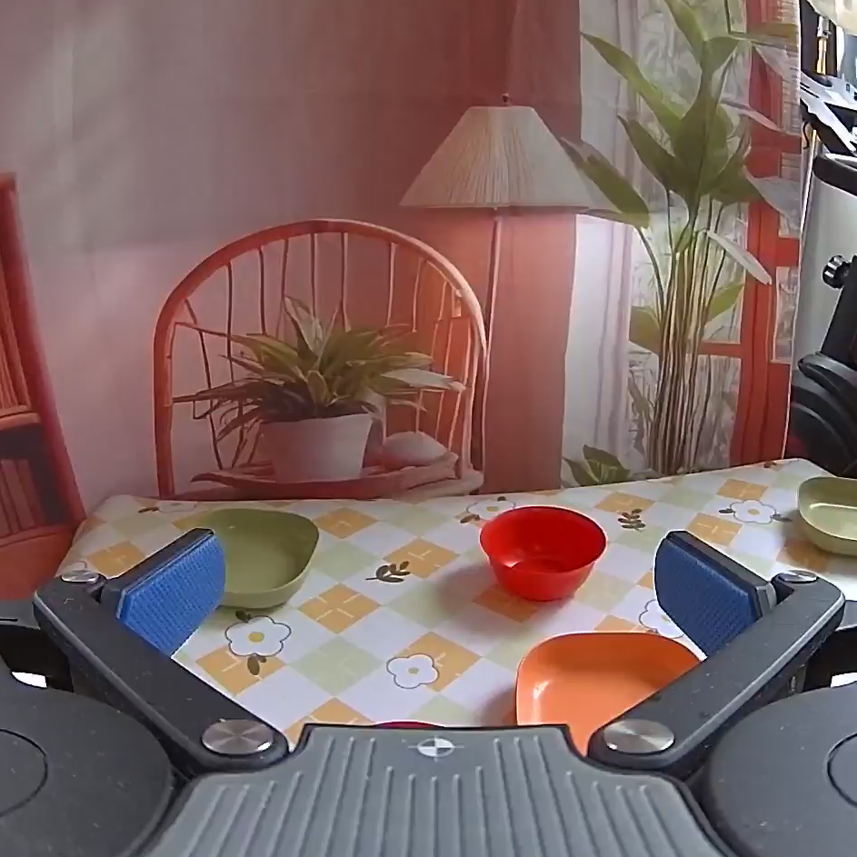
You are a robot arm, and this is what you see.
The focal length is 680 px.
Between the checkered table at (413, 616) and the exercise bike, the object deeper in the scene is the exercise bike.
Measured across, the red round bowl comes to eleven centimetres.
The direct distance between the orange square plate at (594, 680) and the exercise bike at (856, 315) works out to eighty-one centimetres.
